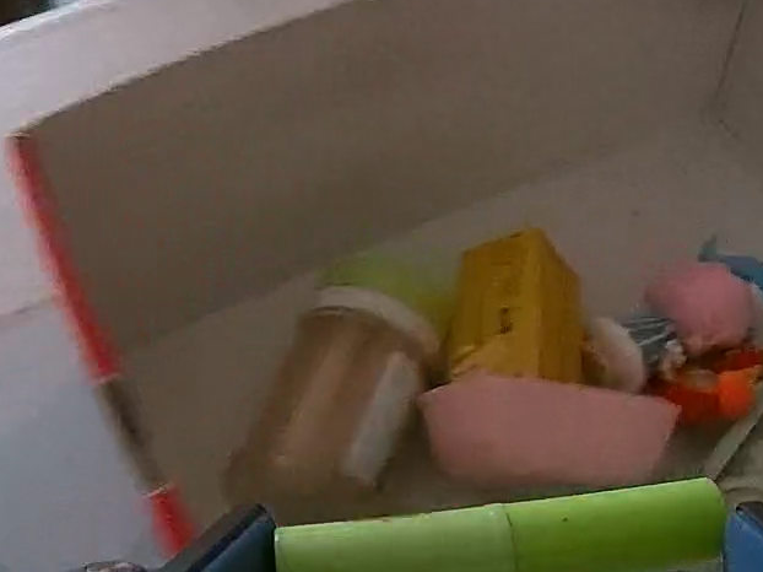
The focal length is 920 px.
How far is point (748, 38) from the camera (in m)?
0.341
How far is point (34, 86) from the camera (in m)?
0.372
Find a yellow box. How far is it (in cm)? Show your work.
Pixel: (513, 320)
Opposite edges: (455, 305), (579, 305)
Size in the image = 579 - 455 = 124 px
Physical size ~ 3.9 cm
Distance from the camera = focal length * physical size / size in the image = 920 * 3.9 / 124 = 28.9 cm
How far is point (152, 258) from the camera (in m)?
0.267
